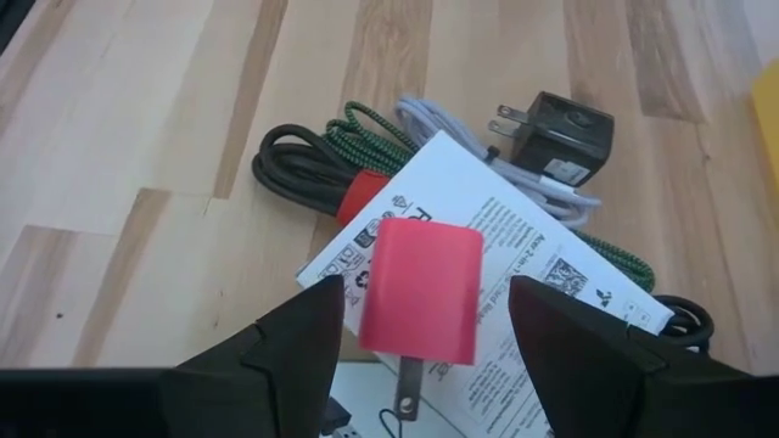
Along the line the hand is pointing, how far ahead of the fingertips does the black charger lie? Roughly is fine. Estimated 9 cm.
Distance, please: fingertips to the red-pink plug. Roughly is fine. 1 cm.
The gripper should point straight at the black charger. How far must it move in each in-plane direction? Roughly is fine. It needs 7 cm to the right and 3 cm up.
